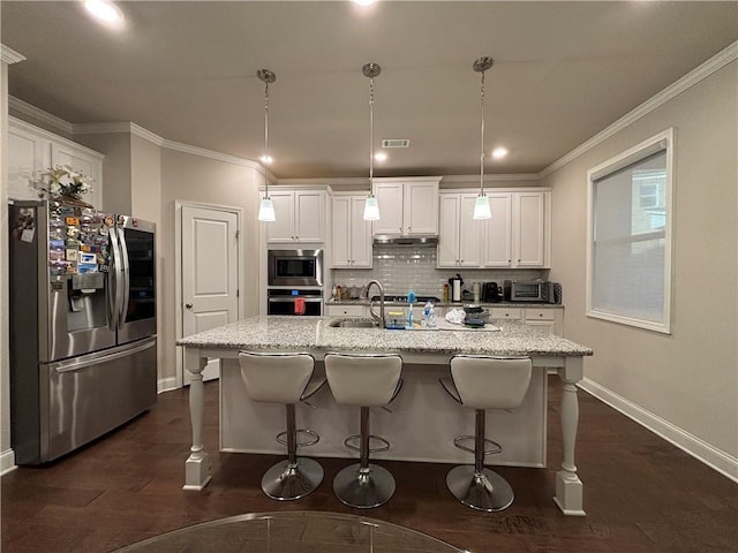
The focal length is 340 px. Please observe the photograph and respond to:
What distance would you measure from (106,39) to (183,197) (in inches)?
75.8

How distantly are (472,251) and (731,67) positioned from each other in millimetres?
2827

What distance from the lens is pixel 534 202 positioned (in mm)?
4578

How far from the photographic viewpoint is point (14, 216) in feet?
7.45

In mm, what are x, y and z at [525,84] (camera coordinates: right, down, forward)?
(1197, -1471, 2596)

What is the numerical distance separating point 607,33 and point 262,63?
221 centimetres

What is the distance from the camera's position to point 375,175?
4.98 meters

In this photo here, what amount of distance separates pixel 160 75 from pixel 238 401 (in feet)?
8.12

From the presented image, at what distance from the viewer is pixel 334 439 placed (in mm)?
2443

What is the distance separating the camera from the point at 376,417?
242 cm

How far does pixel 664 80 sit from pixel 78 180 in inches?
179

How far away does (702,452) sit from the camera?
238 centimetres

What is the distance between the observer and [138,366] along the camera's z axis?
118 inches

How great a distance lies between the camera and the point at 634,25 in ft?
6.48

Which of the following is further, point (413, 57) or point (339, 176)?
point (339, 176)

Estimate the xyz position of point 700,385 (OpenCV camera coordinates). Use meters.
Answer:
(2.35, 0.77, 2.40)

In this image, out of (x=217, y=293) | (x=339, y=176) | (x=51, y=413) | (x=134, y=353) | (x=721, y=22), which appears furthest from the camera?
(x=339, y=176)

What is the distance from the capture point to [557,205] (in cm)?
442

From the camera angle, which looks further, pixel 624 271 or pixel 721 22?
pixel 624 271

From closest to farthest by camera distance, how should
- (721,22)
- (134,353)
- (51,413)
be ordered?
(721,22) < (51,413) < (134,353)

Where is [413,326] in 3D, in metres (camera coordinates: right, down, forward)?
(0.33, 0.37, 2.52)

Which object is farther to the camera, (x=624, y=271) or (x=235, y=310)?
(x=235, y=310)

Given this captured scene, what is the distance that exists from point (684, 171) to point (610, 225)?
0.97 meters
